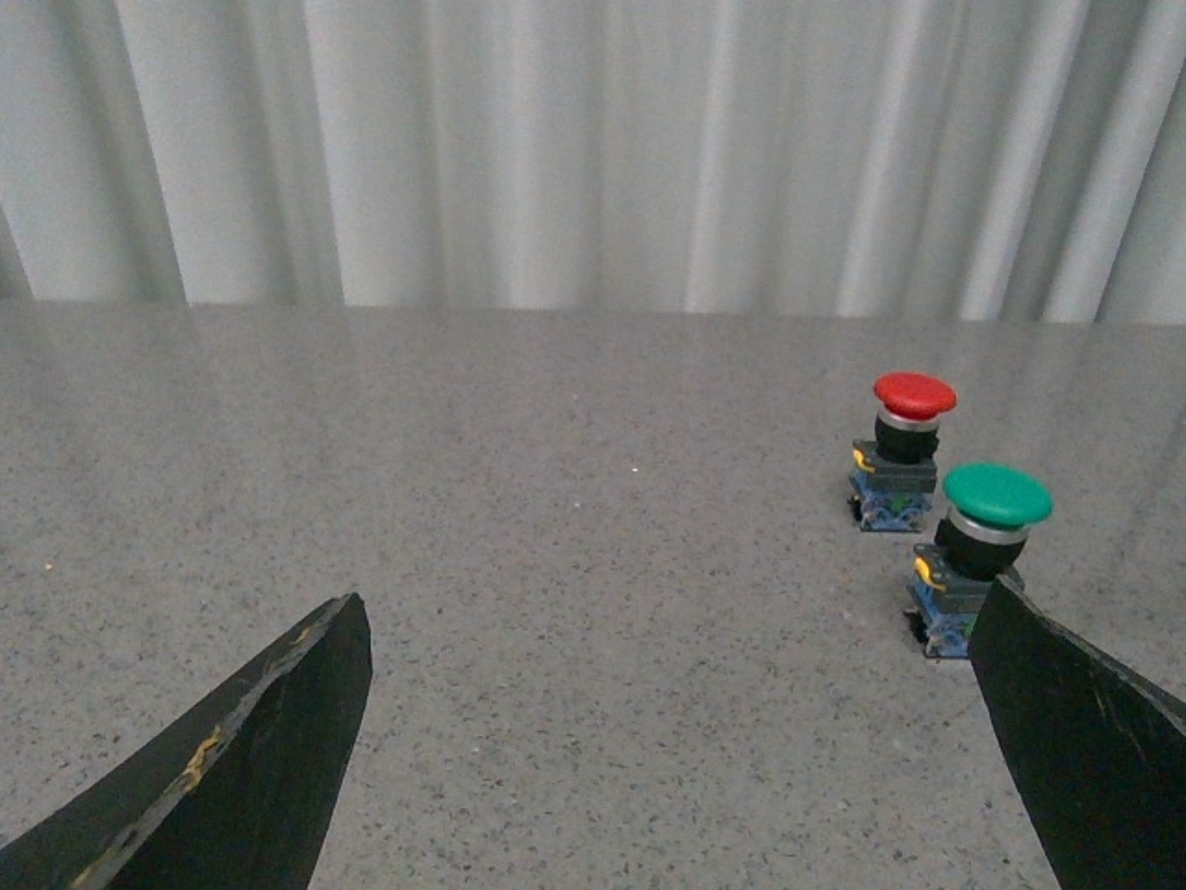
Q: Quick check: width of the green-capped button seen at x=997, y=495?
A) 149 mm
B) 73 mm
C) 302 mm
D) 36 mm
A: D)
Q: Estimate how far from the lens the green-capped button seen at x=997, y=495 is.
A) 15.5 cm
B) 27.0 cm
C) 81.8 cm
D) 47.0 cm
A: B)
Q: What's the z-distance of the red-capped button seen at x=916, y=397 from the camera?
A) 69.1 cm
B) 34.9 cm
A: B)
